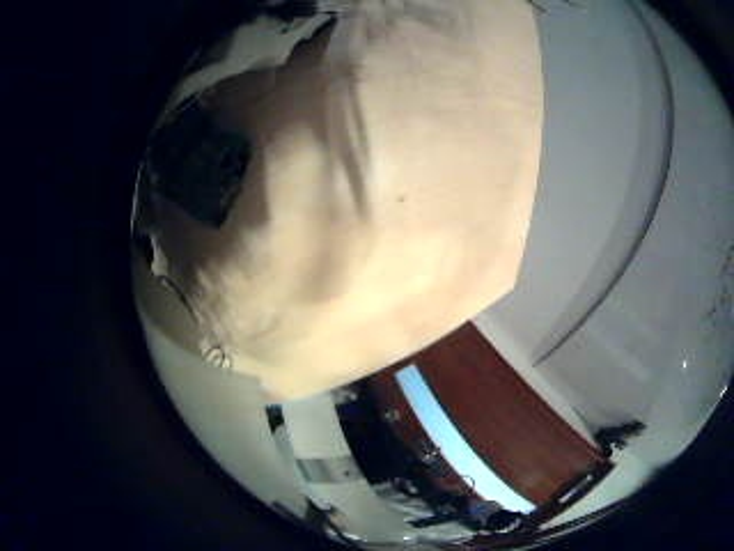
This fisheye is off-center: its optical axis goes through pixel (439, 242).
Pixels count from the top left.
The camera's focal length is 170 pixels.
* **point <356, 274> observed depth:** 9.1 cm
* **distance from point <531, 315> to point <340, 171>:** 108.9 cm
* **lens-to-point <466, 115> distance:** 7.9 cm
